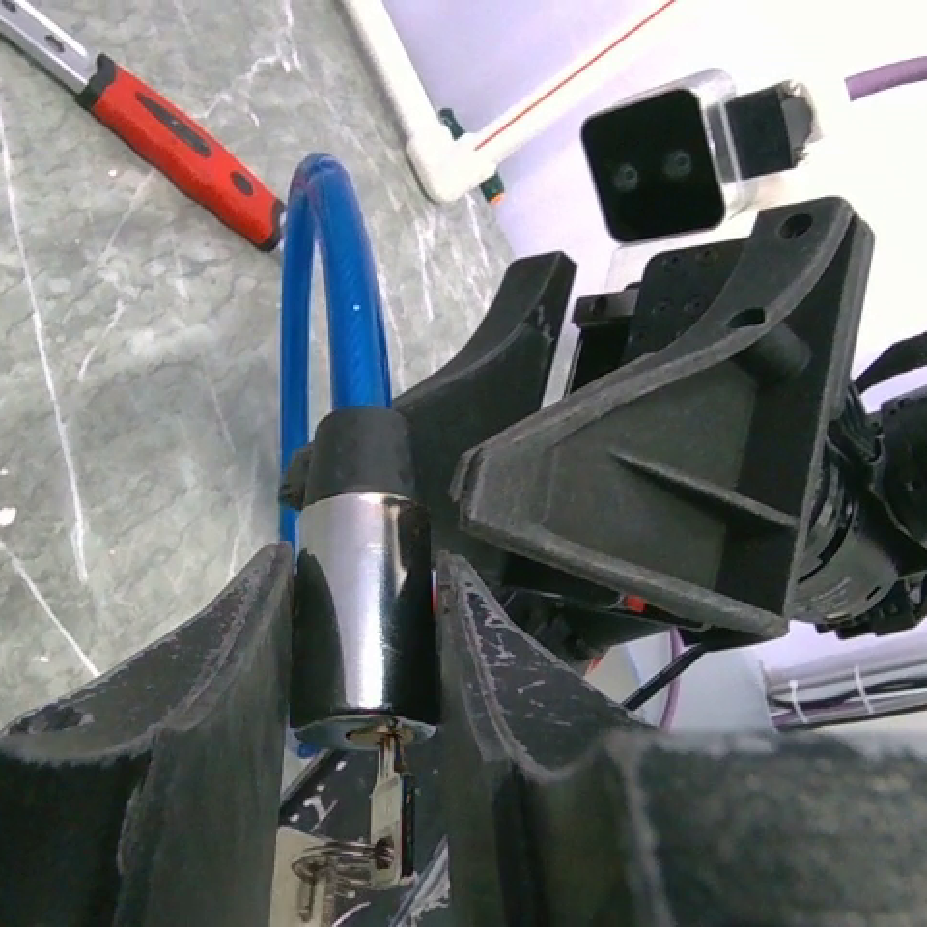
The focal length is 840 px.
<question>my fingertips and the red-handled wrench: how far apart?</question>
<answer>about 29 cm</answer>
